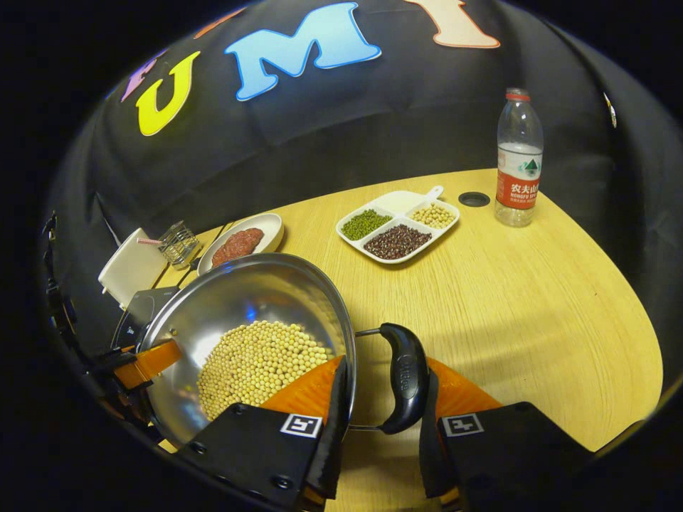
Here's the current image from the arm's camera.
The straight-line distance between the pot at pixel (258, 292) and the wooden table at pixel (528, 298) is thirty-one centimetres.
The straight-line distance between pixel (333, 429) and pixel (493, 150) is sixty-two centimetres.
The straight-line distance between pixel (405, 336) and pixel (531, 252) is twenty-four centimetres.
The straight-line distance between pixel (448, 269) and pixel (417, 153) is thirty-six centimetres.
